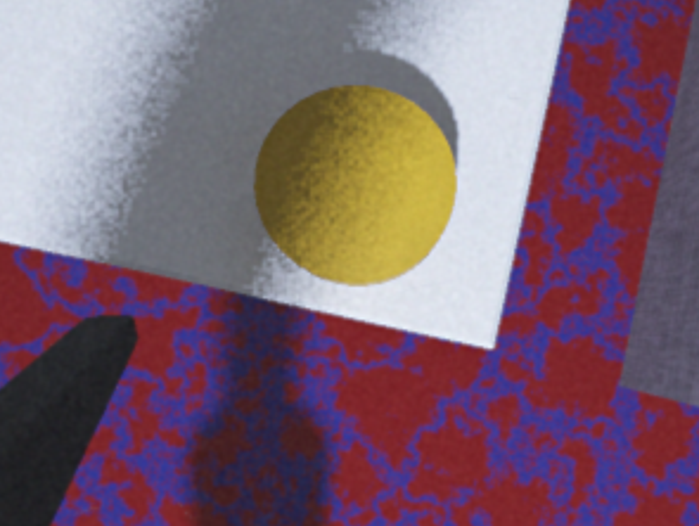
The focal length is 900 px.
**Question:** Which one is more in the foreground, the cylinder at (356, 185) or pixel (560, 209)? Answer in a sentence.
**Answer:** Checking the cylinder at (356, 185) against pixel (560, 209), the one with less depth is the cylinder at (356, 185).

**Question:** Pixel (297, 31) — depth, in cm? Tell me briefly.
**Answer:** The distance from the camera to pixel (297, 31) is 30.9 cm.

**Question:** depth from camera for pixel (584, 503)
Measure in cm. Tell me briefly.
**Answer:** Along the camera's viewing axis, pixel (584, 503) is 96.4 cm out.

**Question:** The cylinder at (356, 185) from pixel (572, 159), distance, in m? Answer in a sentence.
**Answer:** The direct distance between the cylinder at (356, 185) and pixel (572, 159) works out to 0.759 m.

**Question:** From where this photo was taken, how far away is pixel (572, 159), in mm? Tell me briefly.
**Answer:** Pixel (572, 159) sits 991 mm from the camera.

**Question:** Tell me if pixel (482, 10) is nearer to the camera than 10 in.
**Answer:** no

